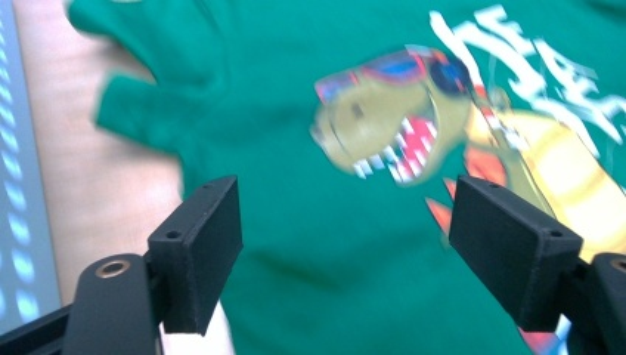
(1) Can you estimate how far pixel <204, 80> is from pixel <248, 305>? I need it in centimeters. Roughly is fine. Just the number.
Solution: 13
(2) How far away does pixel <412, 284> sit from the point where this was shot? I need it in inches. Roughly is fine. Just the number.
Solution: 5
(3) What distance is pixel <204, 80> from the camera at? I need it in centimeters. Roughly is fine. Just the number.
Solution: 18
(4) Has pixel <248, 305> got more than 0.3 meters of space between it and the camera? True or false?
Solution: false
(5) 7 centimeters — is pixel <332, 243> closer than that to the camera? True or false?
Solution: false
